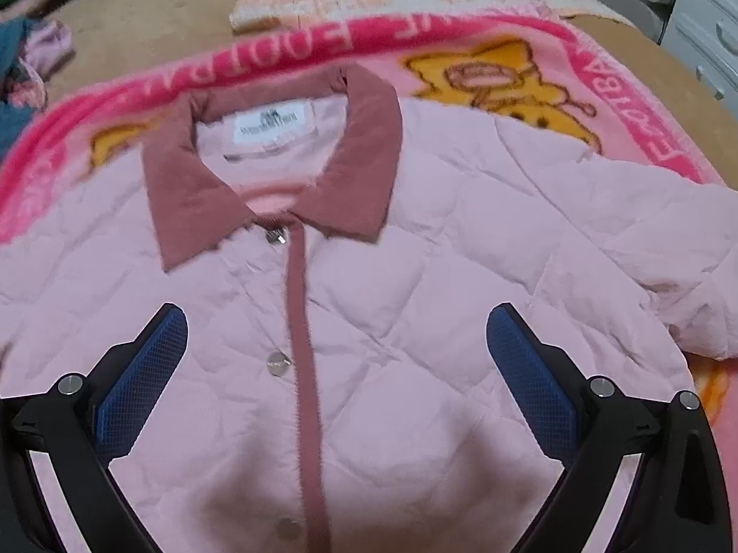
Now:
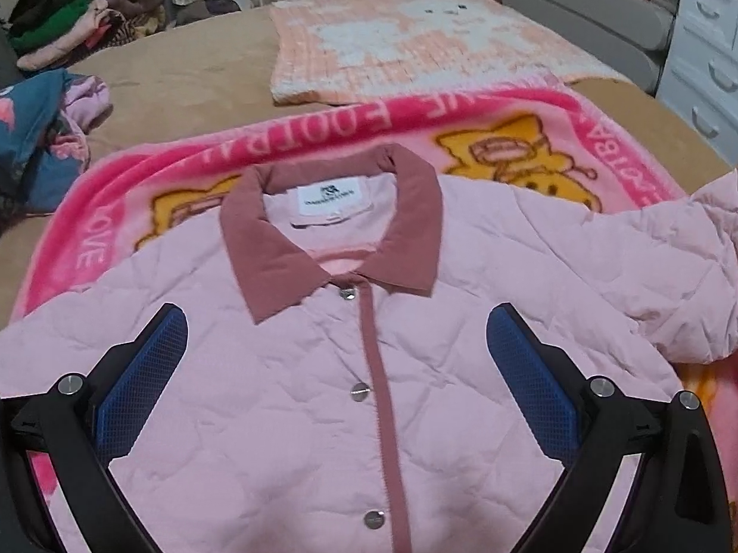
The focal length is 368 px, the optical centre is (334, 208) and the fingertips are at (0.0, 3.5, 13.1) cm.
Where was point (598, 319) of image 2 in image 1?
[599, 287]
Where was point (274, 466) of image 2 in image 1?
[173, 450]
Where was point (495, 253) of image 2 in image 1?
[467, 192]
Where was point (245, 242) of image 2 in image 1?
[164, 176]
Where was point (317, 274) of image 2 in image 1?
[240, 213]
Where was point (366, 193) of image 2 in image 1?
[310, 117]
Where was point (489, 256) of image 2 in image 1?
[458, 195]
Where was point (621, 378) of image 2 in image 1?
[624, 372]
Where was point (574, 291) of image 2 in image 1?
[568, 247]
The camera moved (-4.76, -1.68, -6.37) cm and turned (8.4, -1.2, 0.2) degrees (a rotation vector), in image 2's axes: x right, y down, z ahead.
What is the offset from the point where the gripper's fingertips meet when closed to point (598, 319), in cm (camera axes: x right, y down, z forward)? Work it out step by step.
In image 1: (599, 287)
Lens distortion: too large to triangulate
Estimated depth: about 23.0 cm
Right of the camera: about 21.3 cm
Down from the camera: about 9.0 cm
From the fingertips = (right, down, depth) - fingertips = (21.3, 9.0, 23.0) - (0.0, 3.5, 13.1) = (21.3, 5.5, 9.9) cm
Would the fingertips close on that exact spot? no
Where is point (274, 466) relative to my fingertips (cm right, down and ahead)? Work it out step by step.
In image 1: (173, 450)
Lens distortion: too large to triangulate
Estimated depth: about 20.9 cm
Right of the camera: about -4.2 cm
Down from the camera: about 18.2 cm
From the fingertips = (right, down, depth) - fingertips = (-4.2, 18.2, 20.9) - (0.0, 3.5, 13.1) = (-4.2, 14.7, 7.8) cm
Would the fingertips close on that exact spot? no
